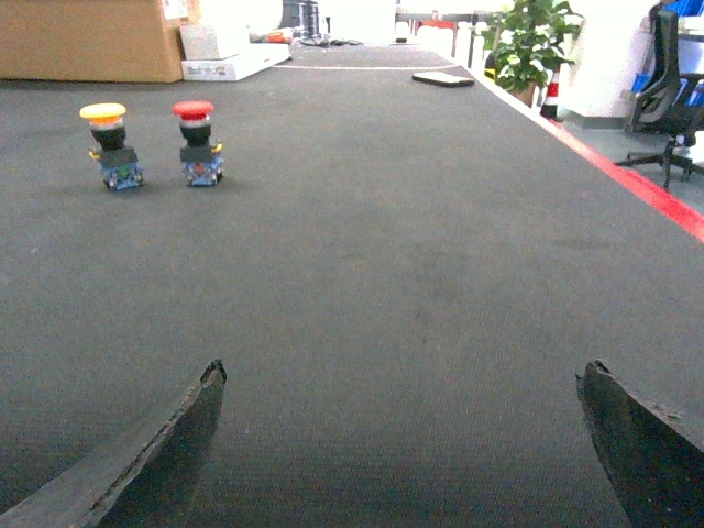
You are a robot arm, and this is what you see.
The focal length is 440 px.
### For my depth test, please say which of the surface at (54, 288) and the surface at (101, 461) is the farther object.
The surface at (54, 288).

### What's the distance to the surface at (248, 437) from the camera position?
Approx. 210 mm.

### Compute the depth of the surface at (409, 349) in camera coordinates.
Approx. 251 mm.

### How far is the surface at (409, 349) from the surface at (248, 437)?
Approx. 98 mm.

